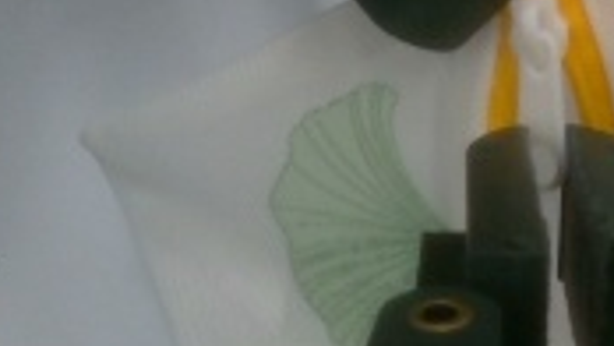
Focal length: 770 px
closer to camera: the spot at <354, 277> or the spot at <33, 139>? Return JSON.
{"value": "spot at <354, 277>"}
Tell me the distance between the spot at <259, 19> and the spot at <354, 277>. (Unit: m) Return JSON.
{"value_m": 0.078}
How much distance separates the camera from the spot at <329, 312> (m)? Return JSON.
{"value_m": 0.158}
